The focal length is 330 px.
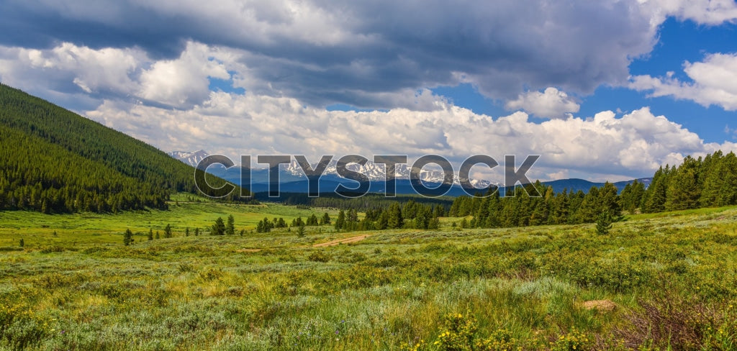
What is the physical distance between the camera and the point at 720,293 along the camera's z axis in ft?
21.0

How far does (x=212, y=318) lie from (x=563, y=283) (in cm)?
806

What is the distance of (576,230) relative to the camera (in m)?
36.8

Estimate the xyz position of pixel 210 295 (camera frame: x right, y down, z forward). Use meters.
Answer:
(-4.69, 3.58, 9.66)

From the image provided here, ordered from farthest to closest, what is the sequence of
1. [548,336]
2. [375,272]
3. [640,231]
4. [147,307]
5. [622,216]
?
[622,216] > [640,231] > [375,272] > [147,307] > [548,336]

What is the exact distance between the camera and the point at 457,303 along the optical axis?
6219mm

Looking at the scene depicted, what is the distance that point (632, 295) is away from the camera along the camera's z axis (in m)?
6.84

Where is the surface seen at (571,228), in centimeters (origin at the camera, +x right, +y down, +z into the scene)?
(2664, 696, 4275)

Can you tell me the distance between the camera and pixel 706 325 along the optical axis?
3.65 metres

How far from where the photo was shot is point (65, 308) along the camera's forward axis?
7.91 meters

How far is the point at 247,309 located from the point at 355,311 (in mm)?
2352

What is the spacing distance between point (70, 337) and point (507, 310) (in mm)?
7191

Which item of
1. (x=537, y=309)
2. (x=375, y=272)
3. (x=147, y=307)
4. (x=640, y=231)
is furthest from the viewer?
(x=640, y=231)

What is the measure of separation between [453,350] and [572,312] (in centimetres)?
312

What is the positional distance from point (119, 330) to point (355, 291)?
200 inches

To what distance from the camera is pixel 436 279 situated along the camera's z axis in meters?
10.5

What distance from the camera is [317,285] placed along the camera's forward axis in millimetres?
10398

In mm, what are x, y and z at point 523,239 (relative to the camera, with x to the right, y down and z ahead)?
(13792, 5728, 28906)

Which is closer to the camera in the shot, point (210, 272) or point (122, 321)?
point (122, 321)

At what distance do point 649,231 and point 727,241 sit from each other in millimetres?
9827

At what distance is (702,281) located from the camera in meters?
7.08

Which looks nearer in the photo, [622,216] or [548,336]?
[548,336]

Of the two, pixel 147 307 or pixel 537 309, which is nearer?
pixel 537 309
